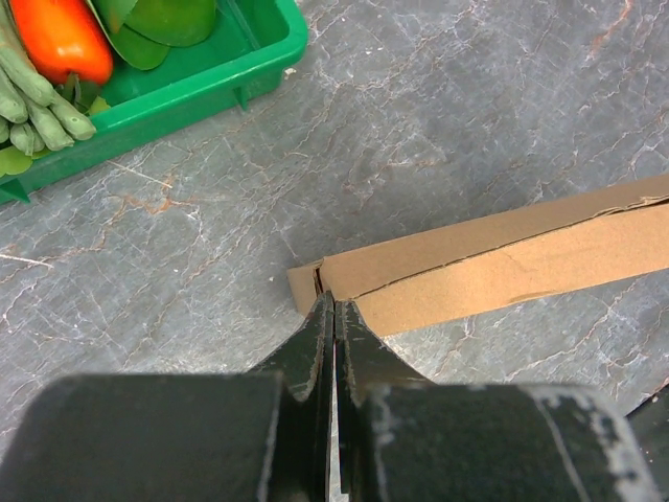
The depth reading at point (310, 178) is 29.7 cm.
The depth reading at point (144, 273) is 26.9 cm.
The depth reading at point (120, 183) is 27.4 cm.
